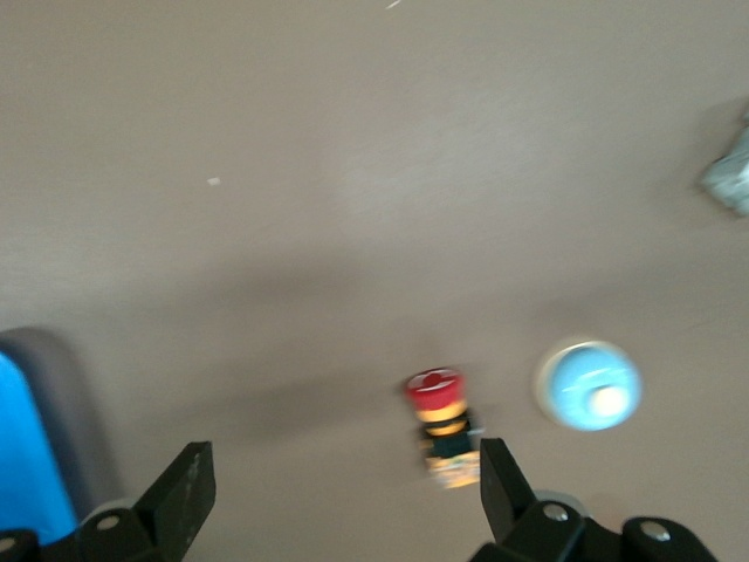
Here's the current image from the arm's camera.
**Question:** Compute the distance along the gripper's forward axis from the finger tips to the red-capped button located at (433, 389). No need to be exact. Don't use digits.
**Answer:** Fourteen centimetres

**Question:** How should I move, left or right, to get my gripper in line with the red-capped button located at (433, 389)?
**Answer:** Right

